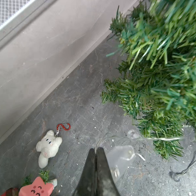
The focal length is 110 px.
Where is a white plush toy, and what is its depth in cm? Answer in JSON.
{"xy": [49, 147], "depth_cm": 34.6}
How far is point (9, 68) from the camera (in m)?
0.329
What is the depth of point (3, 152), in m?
0.411
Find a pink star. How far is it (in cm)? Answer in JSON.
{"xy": [36, 188], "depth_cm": 20.8}
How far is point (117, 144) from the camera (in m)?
0.344
